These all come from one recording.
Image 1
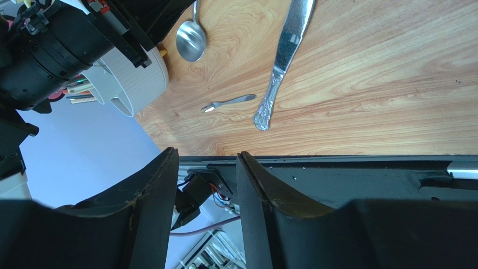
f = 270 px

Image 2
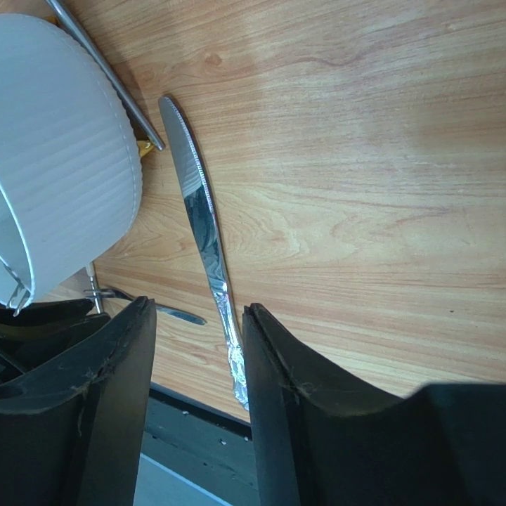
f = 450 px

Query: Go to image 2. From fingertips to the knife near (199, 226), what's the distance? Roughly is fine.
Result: Around 12 centimeters, I'd say.
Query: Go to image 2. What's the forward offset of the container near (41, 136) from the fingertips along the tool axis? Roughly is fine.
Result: Something like 9 centimeters.
